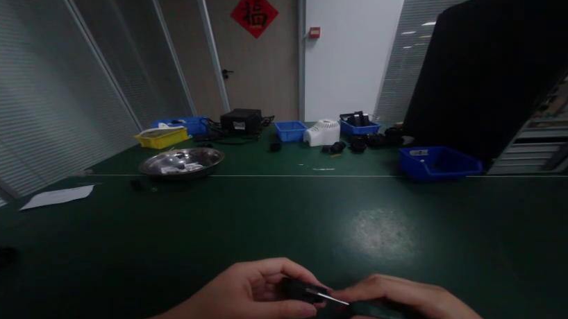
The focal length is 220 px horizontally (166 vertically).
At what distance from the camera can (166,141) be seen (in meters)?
0.780

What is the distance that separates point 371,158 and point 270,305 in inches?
22.40

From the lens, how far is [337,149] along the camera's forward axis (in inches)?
25.67

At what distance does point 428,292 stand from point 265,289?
0.146 metres

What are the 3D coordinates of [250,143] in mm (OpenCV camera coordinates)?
(-118, -72, 782)

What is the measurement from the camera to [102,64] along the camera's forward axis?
1.927m

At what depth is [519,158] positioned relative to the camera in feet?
1.537

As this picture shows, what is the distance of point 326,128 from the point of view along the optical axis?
0.714 m

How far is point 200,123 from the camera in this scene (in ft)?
3.048

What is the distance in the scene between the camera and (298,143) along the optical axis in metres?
0.753

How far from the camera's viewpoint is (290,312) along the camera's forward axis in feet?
0.511

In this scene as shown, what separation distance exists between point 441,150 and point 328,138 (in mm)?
303

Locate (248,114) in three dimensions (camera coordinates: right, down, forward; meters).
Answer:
(-0.140, -0.228, 0.884)

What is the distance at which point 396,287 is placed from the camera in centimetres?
15.3

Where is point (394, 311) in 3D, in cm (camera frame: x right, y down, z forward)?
(9.4, 17.1, 15.9)

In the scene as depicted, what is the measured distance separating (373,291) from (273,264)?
0.092 meters
